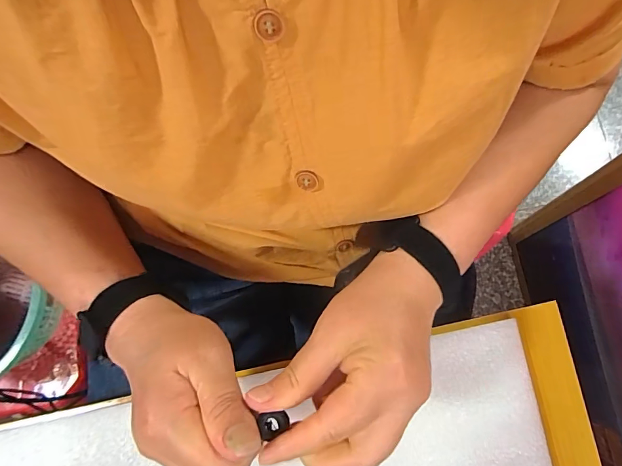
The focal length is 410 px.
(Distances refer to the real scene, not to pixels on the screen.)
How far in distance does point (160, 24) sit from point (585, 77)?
264mm

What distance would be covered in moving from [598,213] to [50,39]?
567 millimetres

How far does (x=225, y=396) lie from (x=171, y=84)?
15.8 centimetres

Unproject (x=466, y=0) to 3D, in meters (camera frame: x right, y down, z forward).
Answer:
(0.069, -0.100, 0.176)

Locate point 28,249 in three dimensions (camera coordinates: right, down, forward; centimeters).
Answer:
(-18.9, 1.4, 31.2)

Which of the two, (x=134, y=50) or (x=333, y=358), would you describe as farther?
(x=333, y=358)

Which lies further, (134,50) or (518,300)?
(518,300)

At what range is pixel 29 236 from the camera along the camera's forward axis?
314mm

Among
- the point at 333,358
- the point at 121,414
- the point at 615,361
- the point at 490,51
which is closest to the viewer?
the point at 490,51

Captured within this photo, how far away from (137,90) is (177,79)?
2.2 centimetres

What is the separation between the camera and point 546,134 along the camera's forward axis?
0.284 m

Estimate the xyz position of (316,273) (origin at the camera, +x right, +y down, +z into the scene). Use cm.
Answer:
(0.8, 3.8, 36.4)

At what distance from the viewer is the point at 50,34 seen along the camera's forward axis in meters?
0.189

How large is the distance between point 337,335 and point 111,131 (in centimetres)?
15.2

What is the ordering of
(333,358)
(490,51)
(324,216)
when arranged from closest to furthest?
(490,51)
(333,358)
(324,216)

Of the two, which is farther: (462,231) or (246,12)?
(462,231)

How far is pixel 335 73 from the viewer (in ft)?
0.663

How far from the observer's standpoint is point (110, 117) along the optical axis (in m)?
0.208

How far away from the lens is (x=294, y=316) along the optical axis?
473 mm

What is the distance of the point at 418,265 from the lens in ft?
0.826

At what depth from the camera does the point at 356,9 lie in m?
0.178

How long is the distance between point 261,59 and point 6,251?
0.236 m

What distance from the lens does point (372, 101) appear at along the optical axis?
0.196 m
